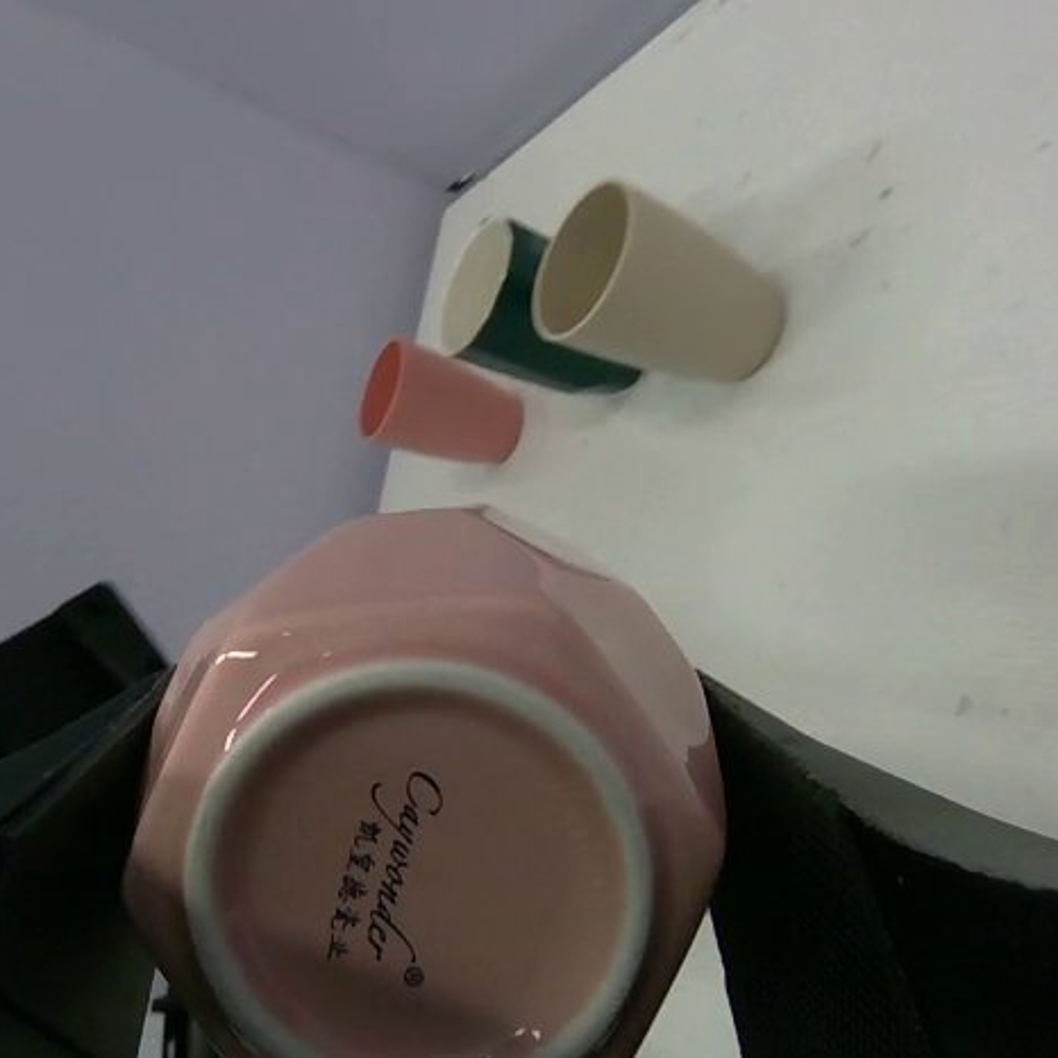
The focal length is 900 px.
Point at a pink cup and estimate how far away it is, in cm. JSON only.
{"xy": [427, 407], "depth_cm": 62.1}
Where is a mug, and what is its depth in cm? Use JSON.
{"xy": [427, 852], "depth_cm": 9.6}
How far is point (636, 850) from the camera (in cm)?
9.3
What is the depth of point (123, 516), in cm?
83.7
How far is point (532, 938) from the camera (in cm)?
9.6
